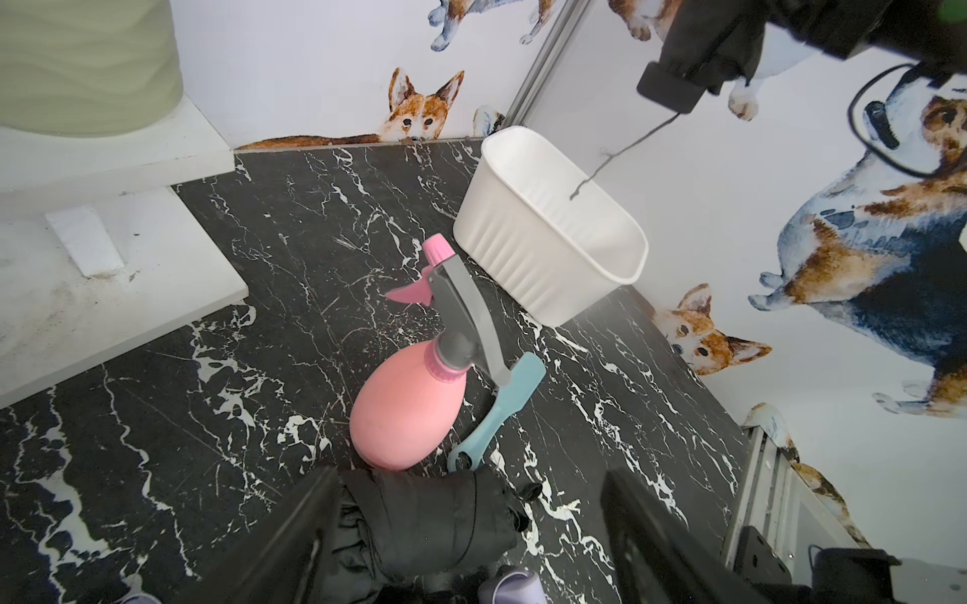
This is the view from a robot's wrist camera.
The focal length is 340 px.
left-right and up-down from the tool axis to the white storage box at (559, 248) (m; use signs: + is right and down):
+0.099, +0.041
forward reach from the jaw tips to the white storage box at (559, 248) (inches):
12.0
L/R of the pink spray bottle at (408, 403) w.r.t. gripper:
left
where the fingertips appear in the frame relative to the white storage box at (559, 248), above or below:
below
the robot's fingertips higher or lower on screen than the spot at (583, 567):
higher
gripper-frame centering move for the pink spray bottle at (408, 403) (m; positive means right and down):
-0.045, +0.079
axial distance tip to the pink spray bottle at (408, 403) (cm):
11.3
